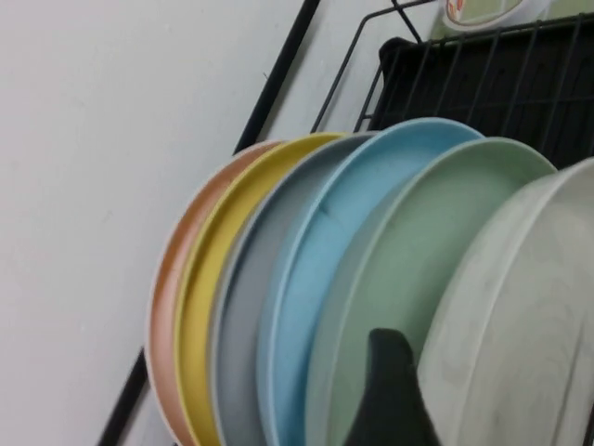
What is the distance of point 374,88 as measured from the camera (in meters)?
0.53

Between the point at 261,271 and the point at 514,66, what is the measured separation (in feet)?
1.03

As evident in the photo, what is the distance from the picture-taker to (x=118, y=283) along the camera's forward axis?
0.38 metres

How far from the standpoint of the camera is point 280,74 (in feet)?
1.50

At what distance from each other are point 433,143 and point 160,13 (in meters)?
0.23

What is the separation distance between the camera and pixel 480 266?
181 millimetres

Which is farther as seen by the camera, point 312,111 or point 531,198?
point 312,111

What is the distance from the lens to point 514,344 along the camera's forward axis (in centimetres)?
20.5

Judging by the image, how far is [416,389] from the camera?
0.09 meters

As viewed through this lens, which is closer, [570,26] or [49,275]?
[49,275]

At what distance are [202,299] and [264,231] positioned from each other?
0.153 feet

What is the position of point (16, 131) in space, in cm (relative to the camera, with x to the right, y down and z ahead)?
(-16.0, -5.7, 32.5)

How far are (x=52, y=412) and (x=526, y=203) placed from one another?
0.30 meters

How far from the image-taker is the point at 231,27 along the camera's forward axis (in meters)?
0.43

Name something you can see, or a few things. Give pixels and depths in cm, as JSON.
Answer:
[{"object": "white plate", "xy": [529, 316], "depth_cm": 21.0}]

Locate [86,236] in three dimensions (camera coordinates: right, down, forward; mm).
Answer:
(-132, 4, 358)

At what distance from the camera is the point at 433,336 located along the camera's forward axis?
0.18 meters

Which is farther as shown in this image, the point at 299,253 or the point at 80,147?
the point at 80,147
